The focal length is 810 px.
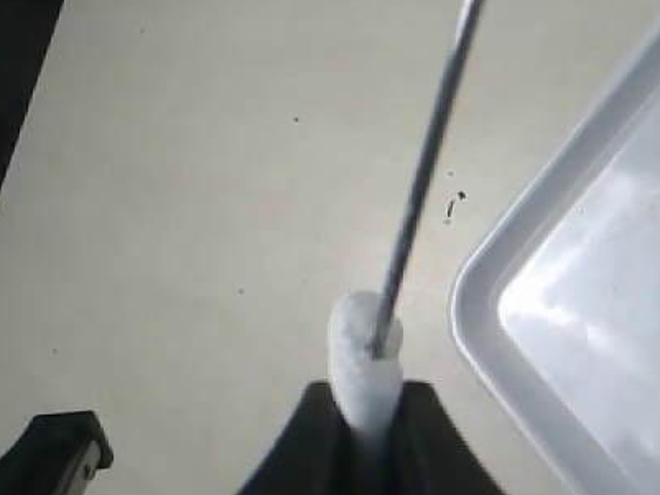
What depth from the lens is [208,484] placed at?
449 mm

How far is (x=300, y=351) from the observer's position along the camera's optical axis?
420 millimetres

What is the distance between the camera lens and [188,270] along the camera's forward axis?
51.5cm

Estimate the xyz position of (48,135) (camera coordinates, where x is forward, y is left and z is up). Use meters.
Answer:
(0.733, 0.248, 0.099)

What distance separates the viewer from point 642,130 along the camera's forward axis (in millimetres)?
303

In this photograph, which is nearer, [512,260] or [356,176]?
[512,260]

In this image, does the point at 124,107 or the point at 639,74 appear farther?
the point at 124,107

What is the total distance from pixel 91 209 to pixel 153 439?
0.698 ft

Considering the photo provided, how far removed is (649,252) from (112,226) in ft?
1.363

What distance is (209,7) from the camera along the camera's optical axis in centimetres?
57.6

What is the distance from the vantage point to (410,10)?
421mm

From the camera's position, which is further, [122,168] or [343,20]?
[122,168]

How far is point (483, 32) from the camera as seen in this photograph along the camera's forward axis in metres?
0.379

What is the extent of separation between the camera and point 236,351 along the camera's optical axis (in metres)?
0.459

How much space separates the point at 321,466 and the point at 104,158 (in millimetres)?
582

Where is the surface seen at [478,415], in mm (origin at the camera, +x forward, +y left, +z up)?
(332, -61, -69)

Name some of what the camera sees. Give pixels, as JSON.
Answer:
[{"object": "skewer", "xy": [446, 109]}]

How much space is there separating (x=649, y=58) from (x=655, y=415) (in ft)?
0.434
